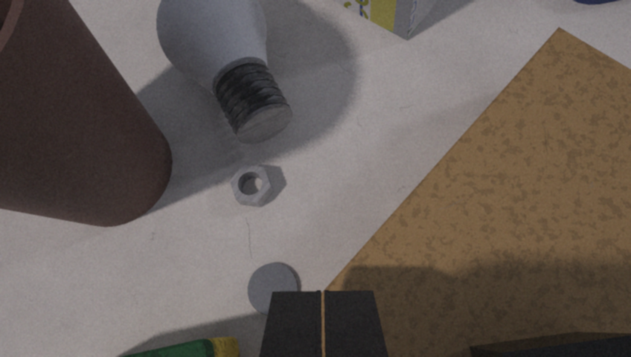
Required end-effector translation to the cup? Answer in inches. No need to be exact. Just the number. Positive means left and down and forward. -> [3, -2, 1]
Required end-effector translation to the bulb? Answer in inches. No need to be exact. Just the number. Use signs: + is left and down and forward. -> [2, -2, 3]
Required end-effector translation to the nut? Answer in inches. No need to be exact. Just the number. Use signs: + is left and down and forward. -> [1, -1, 3]
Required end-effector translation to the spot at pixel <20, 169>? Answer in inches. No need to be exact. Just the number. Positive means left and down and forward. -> [3, -1, 1]
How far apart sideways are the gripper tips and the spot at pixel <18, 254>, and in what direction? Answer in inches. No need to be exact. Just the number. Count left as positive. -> 5
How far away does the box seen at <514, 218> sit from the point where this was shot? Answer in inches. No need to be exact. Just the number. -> 5
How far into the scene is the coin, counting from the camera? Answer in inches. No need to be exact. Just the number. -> 7
